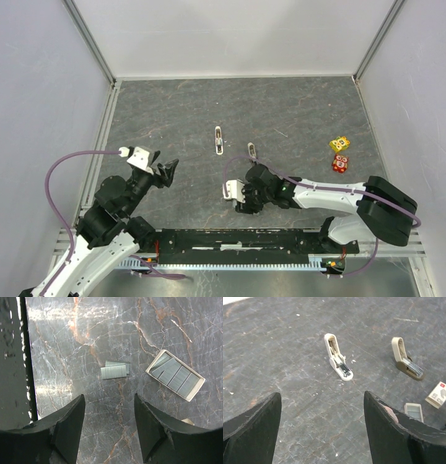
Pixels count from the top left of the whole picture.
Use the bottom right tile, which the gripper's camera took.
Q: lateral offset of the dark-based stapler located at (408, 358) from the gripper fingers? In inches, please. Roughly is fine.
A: right by 8 inches
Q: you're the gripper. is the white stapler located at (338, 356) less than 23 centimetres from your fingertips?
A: no
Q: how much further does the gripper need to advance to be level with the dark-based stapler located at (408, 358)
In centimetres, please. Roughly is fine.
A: ~24 centimetres
